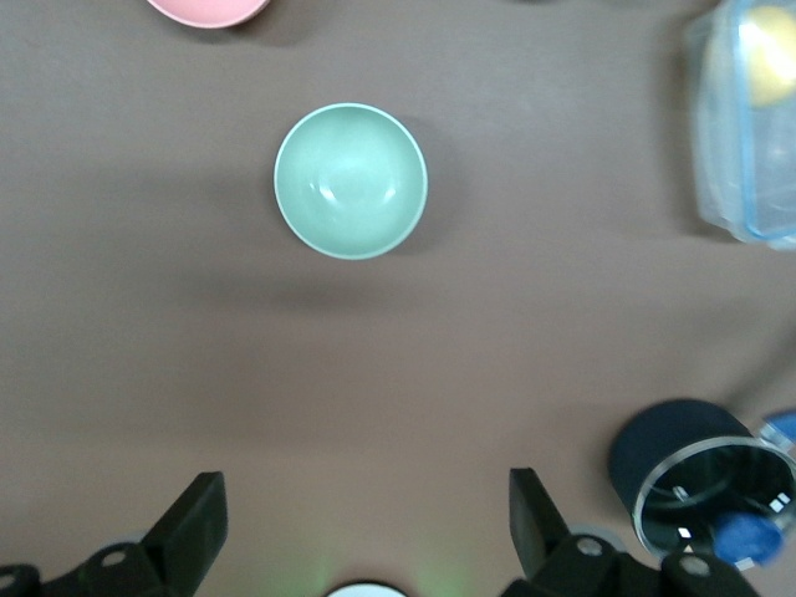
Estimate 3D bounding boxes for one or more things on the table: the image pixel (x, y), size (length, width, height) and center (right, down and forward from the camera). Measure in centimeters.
- mint green bowl: [351, 180]; [13.3, 13.2, 4.5]; [-4.2, -10.9, 45.1] cm

